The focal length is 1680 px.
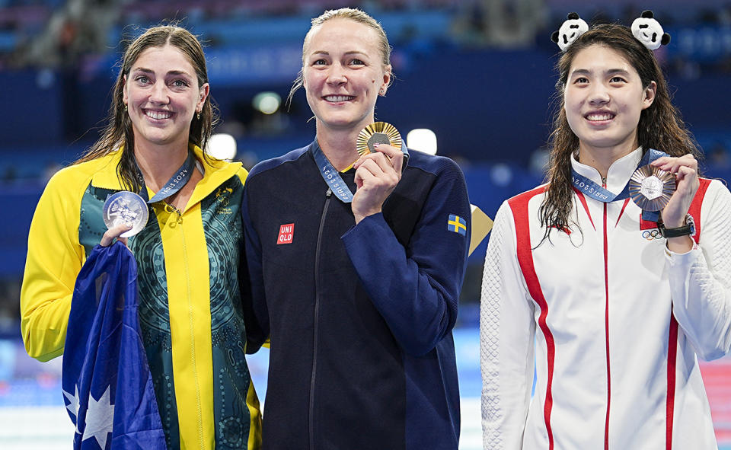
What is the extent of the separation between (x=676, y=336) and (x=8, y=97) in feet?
65.5

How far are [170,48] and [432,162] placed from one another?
0.90m

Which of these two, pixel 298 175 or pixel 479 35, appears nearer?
pixel 298 175

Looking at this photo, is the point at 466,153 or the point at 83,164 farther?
the point at 466,153

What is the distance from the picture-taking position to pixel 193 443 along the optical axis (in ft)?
15.5

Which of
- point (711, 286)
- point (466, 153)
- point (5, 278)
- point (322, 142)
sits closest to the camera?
point (711, 286)

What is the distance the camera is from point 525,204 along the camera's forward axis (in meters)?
4.87

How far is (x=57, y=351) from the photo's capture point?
4.87 metres

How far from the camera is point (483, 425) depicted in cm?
470

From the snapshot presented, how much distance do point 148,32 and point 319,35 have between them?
2.06 ft

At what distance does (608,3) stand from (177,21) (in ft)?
61.7

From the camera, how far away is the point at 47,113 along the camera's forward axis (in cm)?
2348

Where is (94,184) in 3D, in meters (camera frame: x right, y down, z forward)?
(-0.81, -0.12, 4.98)

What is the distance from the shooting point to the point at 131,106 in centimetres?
508

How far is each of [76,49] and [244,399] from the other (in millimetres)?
20662

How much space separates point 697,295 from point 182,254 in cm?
155

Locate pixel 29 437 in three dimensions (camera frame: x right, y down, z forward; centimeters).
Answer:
(-201, 127, 999)

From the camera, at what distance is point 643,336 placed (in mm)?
4383

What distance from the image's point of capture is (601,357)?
441cm

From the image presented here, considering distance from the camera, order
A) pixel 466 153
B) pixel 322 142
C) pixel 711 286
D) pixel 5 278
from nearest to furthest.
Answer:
pixel 711 286, pixel 322 142, pixel 5 278, pixel 466 153

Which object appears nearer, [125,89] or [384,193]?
[384,193]

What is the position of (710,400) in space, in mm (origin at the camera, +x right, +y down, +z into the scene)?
(2340, 1192, 11352)

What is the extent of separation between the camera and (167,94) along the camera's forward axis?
5023mm
